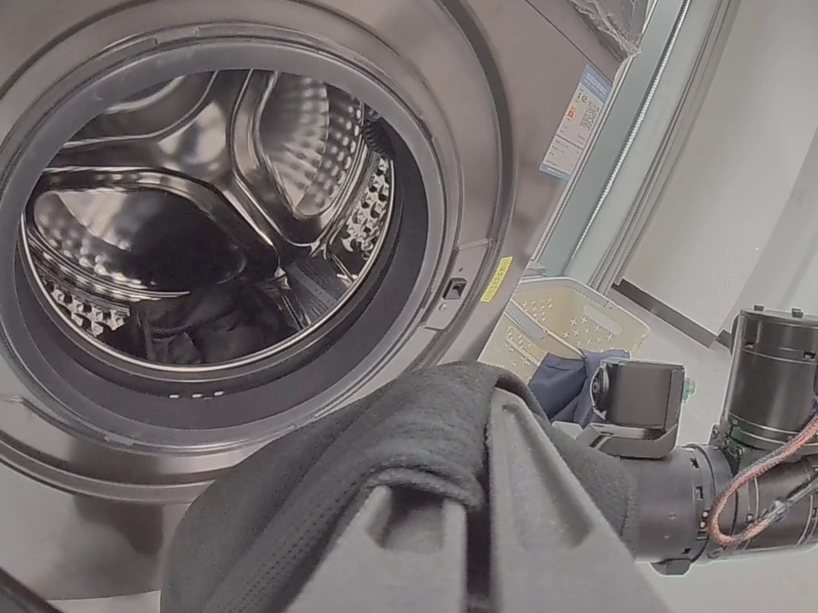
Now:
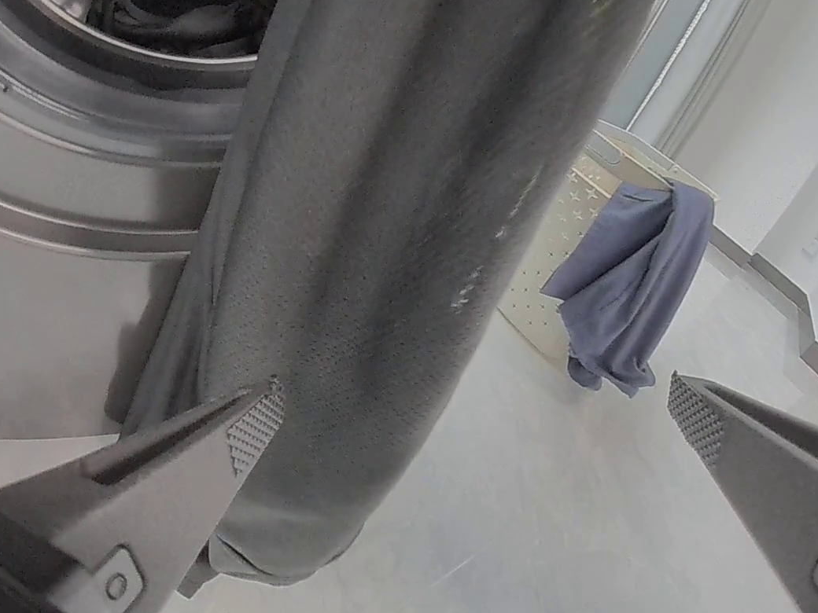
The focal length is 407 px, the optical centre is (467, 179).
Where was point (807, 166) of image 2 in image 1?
[758, 244]
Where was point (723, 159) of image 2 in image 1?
[675, 257]
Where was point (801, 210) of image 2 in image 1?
[759, 284]
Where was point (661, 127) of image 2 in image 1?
[614, 230]
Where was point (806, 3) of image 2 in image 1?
[739, 92]
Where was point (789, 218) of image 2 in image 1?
[749, 293]
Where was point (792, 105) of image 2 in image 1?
[737, 190]
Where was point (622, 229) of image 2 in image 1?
[549, 392]
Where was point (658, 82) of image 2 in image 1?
[607, 189]
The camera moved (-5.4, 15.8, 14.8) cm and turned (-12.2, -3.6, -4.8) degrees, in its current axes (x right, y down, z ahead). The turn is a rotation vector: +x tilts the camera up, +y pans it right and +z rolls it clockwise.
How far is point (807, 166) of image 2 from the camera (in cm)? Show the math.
In image 1: (758, 244)
Lens distortion: too large to triangulate
Depth by eye ≈ 173.7 cm
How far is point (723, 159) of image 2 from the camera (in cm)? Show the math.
In image 1: (675, 257)
Lens distortion: too large to triangulate
Depth by eye ≈ 201.5 cm
